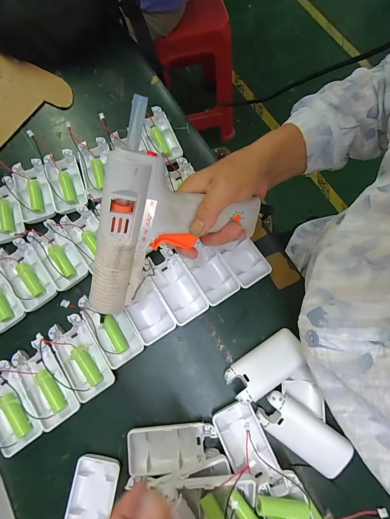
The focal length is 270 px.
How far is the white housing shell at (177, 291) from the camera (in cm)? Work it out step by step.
Edge pixels: (160, 250), (201, 314)
True size ≈ 9.6 cm
Apparent size = √((201 - 160)² + (314 - 250)²) = 76 px
Distance = focal length × true size / apparent size = 270 × 9.6 / 76 = 34.1 cm
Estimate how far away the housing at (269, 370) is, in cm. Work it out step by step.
Edge pixels: (227, 384), (294, 335)
True size ≈ 9.5 cm
Apparent size = √((294 - 227)² + (384 - 335)²) = 83 px
Distance = focal length × true size / apparent size = 270 × 9.5 / 83 = 30.9 cm
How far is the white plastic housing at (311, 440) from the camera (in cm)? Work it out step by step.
Edge pixels: (267, 396), (350, 461)
True size ≈ 11.3 cm
Apparent size = √((350 - 267)² + (461 - 396)²) = 105 px
Distance = focal length × true size / apparent size = 270 × 11.3 / 105 = 29.1 cm
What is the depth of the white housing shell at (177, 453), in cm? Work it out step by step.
Edge pixels: (127, 445), (218, 437)
True size ≈ 9.9 cm
Apparent size = √((218 - 127)² + (445 - 437)²) = 91 px
Distance = focal length × true size / apparent size = 270 × 9.9 / 91 = 29.4 cm
